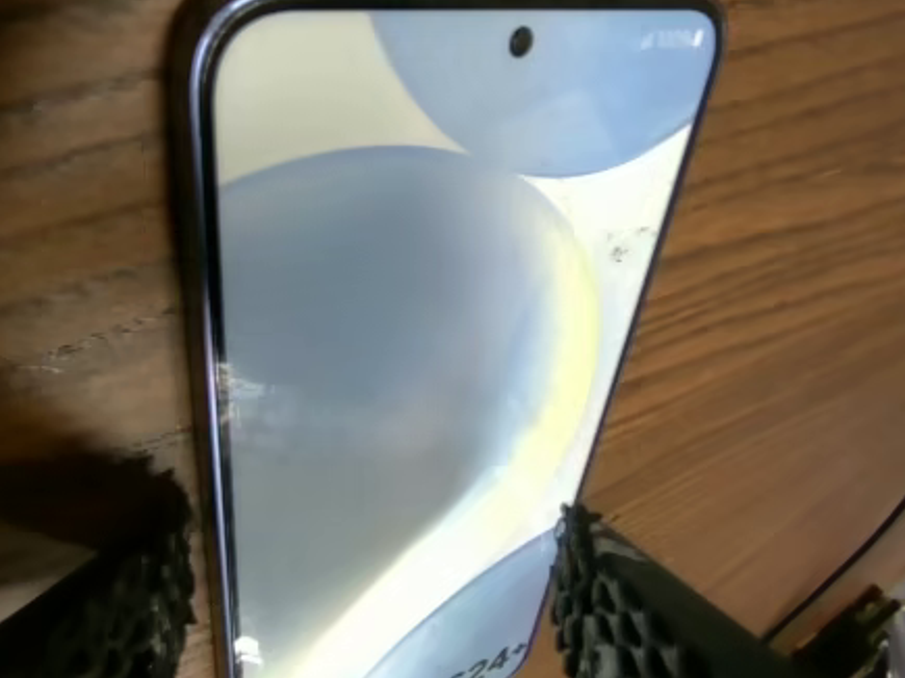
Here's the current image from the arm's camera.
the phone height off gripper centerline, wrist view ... 5.6 cm up.
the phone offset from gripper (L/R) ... 0.7 cm right.
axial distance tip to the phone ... 0.9 cm.
